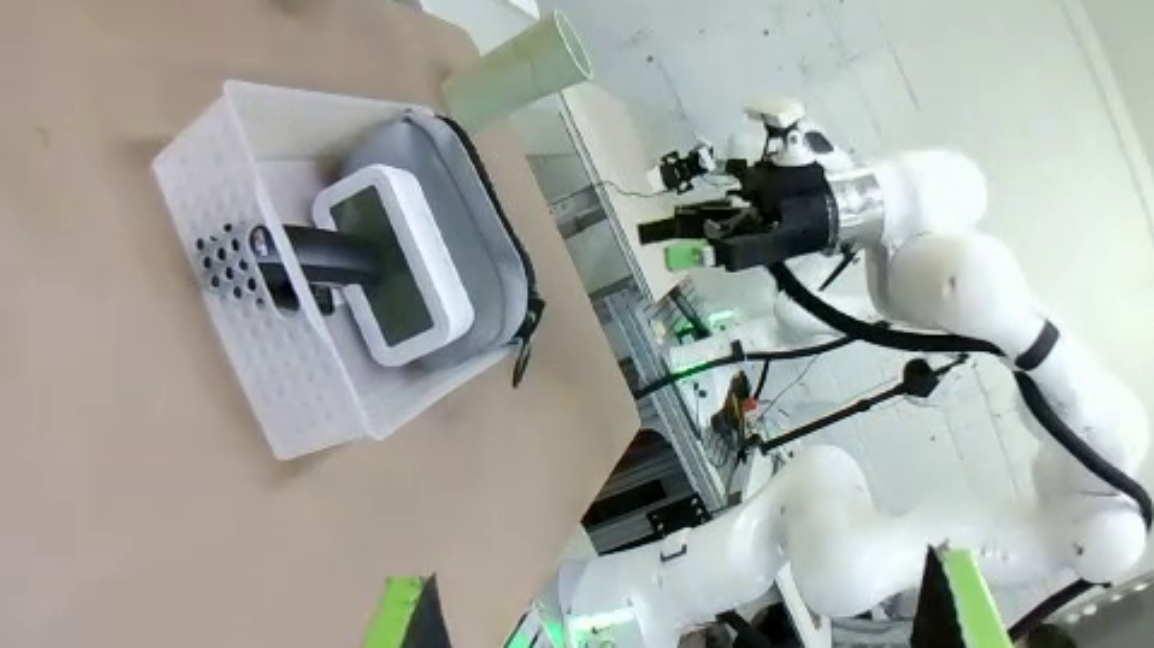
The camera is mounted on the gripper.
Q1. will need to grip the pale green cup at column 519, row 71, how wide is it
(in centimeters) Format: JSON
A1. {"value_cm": 7.4}

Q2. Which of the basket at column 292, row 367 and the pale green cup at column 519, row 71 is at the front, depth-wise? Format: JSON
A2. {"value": "basket"}

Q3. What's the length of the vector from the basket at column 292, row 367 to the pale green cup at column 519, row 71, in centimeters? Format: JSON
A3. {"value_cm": 56.9}

